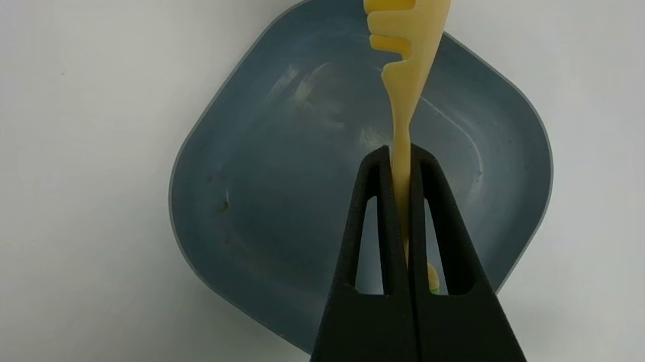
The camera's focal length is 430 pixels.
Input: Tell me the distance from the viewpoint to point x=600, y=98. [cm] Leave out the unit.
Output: 19.6
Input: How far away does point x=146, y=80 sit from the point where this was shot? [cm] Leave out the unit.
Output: 18.8
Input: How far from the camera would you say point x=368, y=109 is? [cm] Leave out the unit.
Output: 18.6
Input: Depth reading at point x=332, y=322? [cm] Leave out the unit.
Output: 7.6
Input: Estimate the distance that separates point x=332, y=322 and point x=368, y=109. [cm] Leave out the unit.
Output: 12.6
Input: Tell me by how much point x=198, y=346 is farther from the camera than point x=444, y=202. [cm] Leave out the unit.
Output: 7.8
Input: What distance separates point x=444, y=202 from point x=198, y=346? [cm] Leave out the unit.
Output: 13.2
